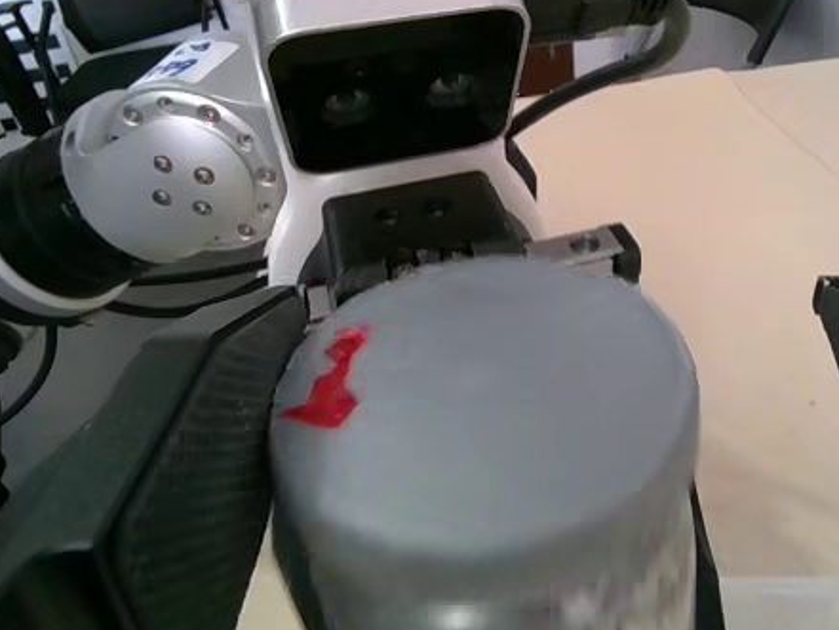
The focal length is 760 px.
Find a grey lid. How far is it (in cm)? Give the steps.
Position in the image: (516, 438)
Endpoints: (273, 445), (697, 399)
Apparent size = √((697 − 273)² + (445 − 399)²) = 426 px
Physical size ≈ 4.4 cm
Distance from the camera = focal length × physical size ÷ apparent size = 760 × 4.4 ÷ 426 = 7.8 cm
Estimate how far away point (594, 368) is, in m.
0.080
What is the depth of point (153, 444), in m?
0.062
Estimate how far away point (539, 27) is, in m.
0.136
